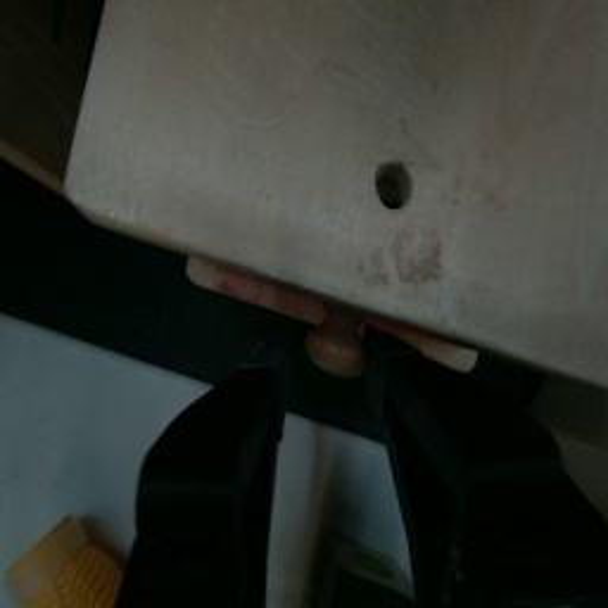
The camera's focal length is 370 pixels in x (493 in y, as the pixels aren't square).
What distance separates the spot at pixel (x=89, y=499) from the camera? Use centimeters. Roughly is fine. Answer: 18
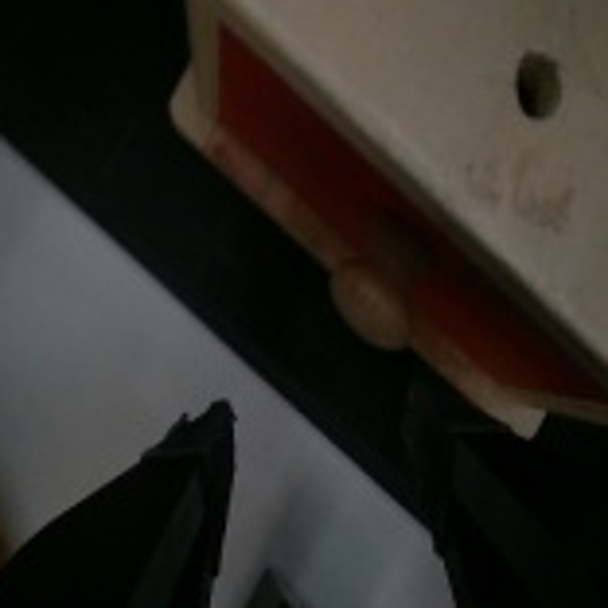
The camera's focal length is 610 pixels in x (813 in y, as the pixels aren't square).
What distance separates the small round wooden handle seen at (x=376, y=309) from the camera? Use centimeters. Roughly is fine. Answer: 15
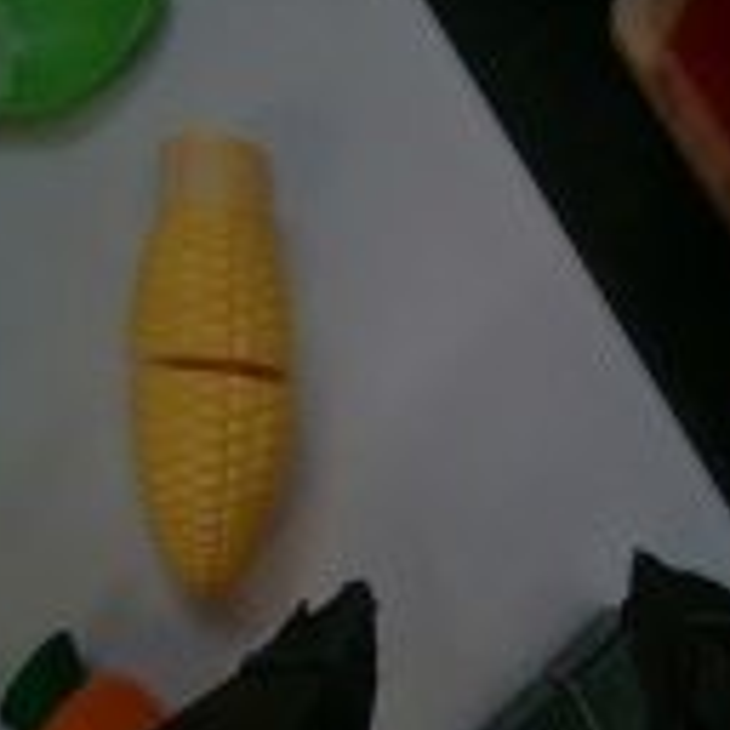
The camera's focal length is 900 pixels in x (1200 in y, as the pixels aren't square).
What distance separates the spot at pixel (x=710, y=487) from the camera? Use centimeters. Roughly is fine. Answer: 22
